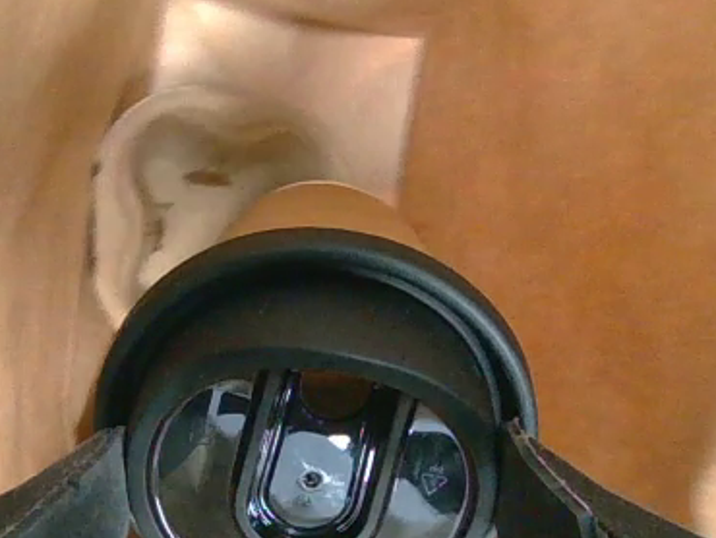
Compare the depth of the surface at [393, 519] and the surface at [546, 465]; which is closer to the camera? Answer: surface at [546, 465]
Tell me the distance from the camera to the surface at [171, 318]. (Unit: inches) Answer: 5.4
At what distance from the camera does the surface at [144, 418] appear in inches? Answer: 5.1
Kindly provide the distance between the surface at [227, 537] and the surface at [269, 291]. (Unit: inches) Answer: 1.9
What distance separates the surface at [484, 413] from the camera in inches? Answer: 5.3
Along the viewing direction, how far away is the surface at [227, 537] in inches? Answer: 5.6
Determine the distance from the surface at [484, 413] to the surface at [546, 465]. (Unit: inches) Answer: 0.7
